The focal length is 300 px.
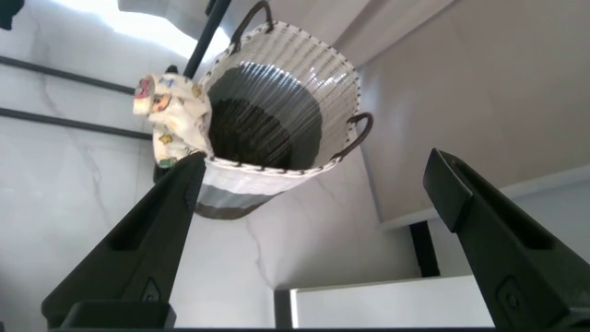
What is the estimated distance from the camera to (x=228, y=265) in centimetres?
87.4

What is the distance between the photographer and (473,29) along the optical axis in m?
1.162

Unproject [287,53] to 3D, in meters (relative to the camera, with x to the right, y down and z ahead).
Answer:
(-0.019, -0.299, 0.799)

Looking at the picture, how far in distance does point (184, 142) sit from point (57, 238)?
485 mm

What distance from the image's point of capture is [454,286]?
502 mm

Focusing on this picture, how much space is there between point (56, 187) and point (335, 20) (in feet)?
3.325

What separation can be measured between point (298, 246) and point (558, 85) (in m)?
1.000

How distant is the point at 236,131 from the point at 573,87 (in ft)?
3.562

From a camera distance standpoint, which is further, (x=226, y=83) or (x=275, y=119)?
(x=275, y=119)

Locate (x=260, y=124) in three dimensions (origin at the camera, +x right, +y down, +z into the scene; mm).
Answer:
(-115, -139, 1020)

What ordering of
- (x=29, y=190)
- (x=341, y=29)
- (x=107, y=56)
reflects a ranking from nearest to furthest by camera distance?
(x=29, y=190)
(x=107, y=56)
(x=341, y=29)

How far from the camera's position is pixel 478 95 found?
3.685ft

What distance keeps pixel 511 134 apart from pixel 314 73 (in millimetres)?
733

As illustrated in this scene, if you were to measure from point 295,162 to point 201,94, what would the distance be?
0.470 meters

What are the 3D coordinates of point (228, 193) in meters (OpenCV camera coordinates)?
(-0.140, 0.060, 0.634)

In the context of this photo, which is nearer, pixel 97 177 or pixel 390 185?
pixel 97 177

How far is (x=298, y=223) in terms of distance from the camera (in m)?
1.081

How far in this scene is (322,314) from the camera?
0.753m

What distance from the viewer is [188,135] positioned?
0.439 meters

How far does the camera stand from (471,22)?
1.171m

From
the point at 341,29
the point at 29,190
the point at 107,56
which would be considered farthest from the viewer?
the point at 341,29

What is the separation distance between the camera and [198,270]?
2.689 feet

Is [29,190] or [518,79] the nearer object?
[29,190]
